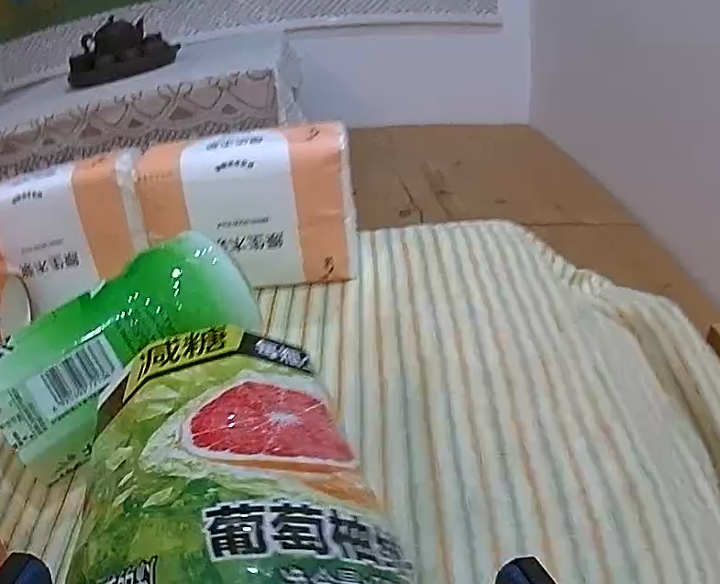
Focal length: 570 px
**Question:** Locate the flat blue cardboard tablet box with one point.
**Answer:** not in the image

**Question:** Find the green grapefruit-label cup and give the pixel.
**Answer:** (250, 545)

